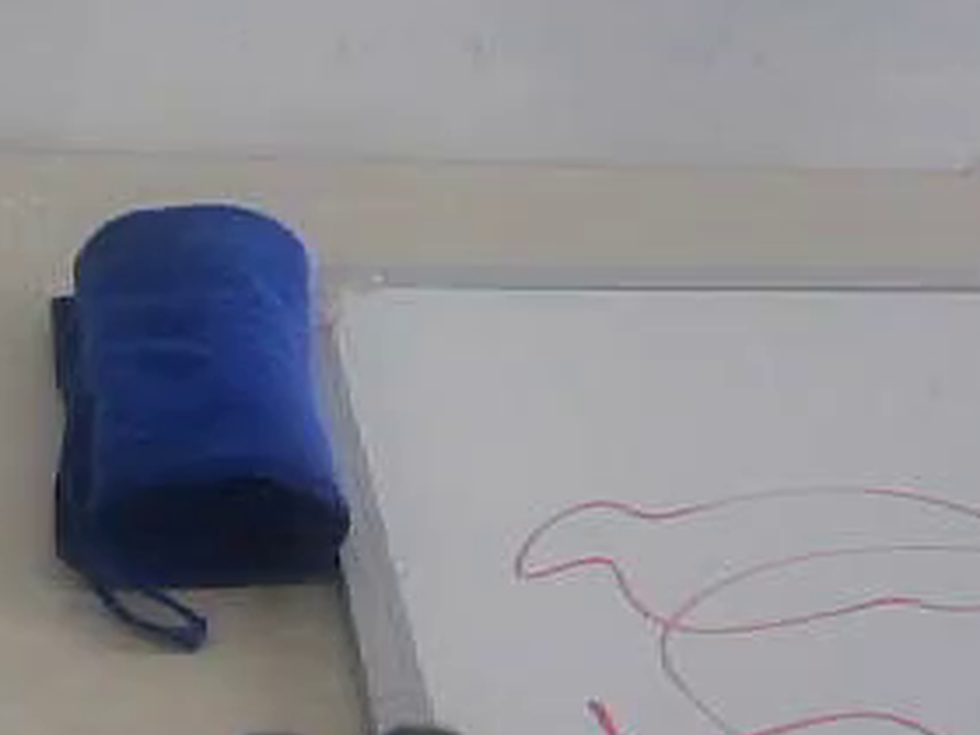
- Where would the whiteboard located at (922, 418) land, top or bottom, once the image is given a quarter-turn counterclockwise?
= top
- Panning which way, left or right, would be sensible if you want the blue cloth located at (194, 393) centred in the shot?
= left
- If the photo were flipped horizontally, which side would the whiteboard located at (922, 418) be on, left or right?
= left
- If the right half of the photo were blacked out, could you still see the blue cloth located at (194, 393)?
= yes
